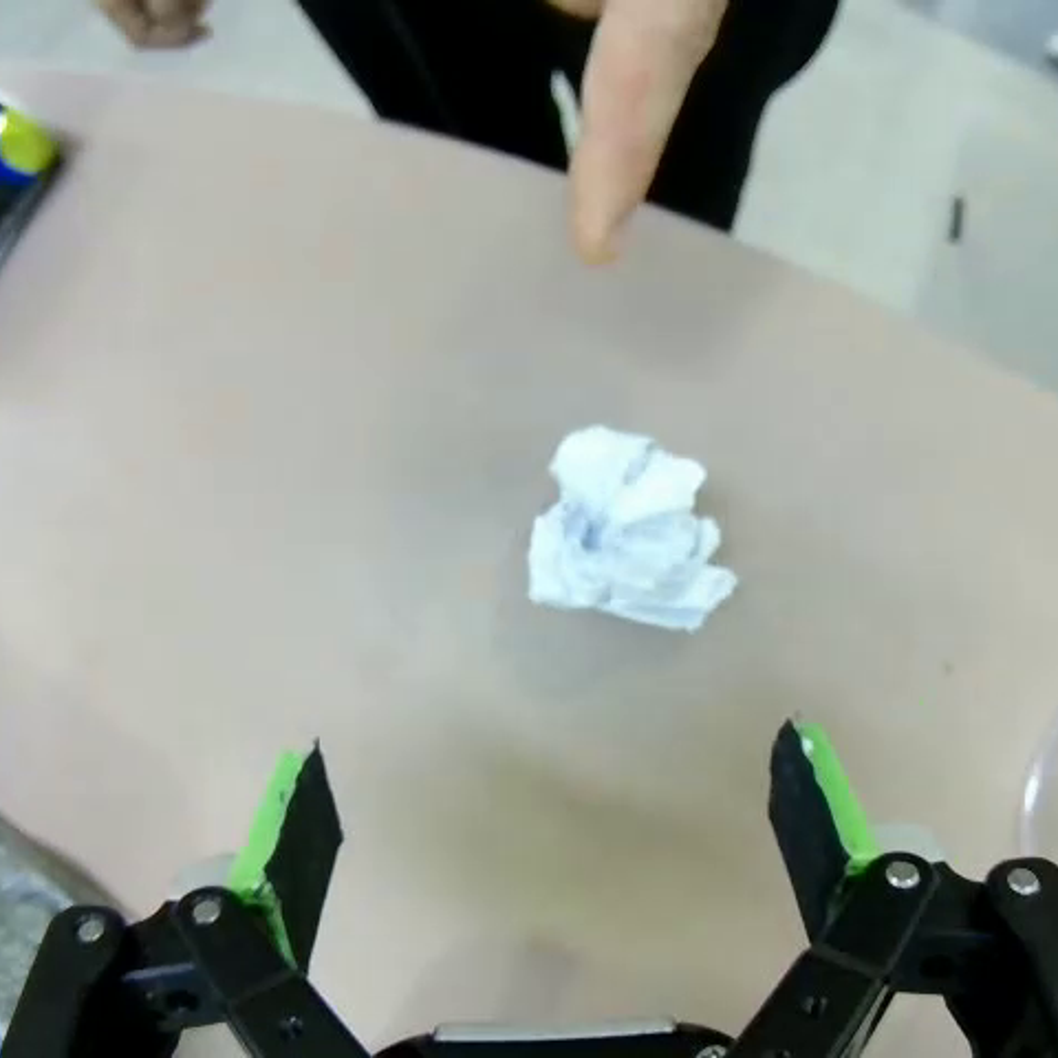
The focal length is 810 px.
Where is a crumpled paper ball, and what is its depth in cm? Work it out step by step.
Position in the image: (633, 530)
Edge pixels: (546, 510), (719, 544)
Span in the image = √((719 − 546)² + (544 − 510)²) = 176 px
True span ≈ 4.6 cm
Depth = focal length × true span ÷ span in the image = 810 × 4.6 ÷ 176 = 21.2 cm
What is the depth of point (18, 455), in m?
0.252
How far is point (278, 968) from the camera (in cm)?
8.2
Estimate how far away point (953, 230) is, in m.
1.124
